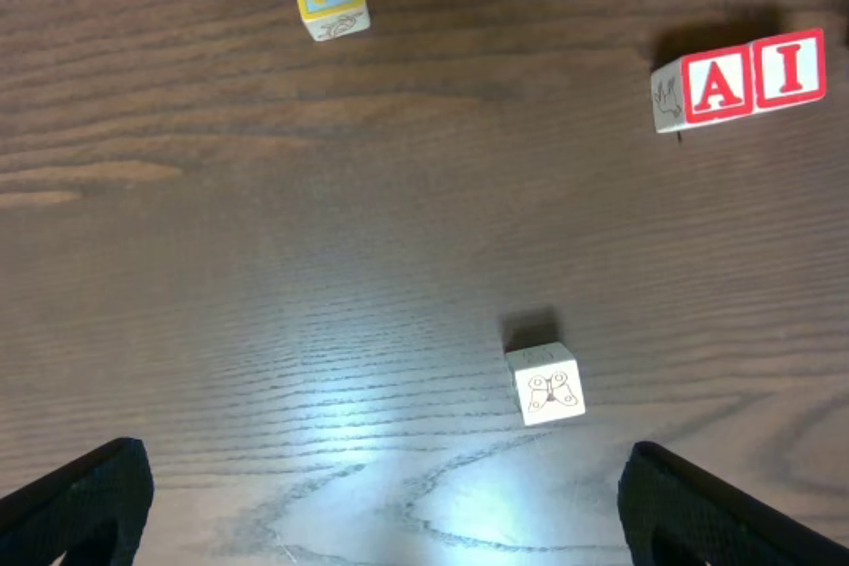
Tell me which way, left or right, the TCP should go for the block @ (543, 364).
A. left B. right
B
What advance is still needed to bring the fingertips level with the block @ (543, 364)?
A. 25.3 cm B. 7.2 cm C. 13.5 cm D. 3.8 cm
C
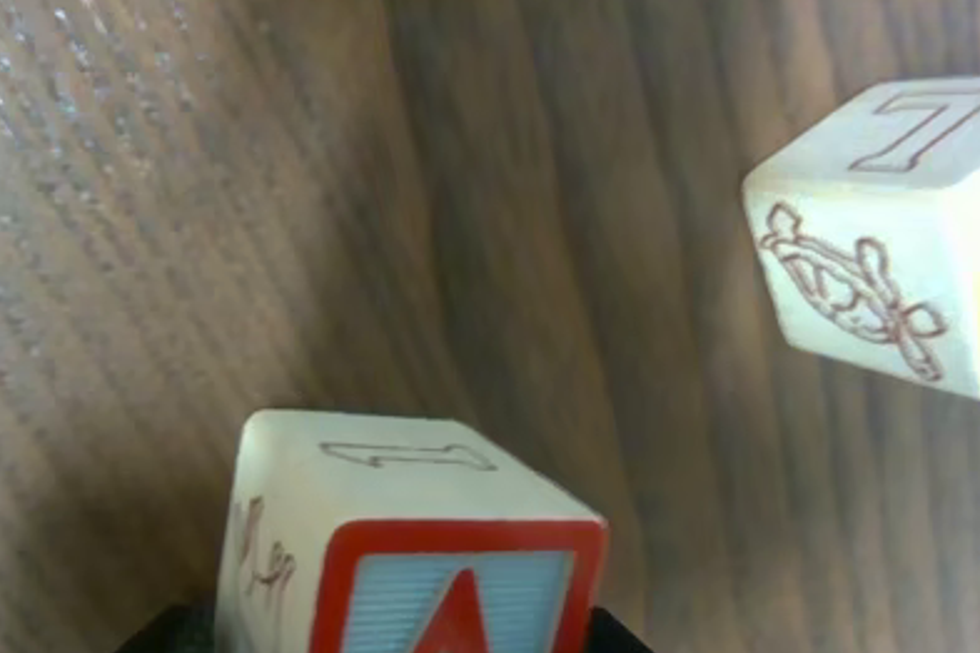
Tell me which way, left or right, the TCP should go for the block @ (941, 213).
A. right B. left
A
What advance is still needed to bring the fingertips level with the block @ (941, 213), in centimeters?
1.7 cm
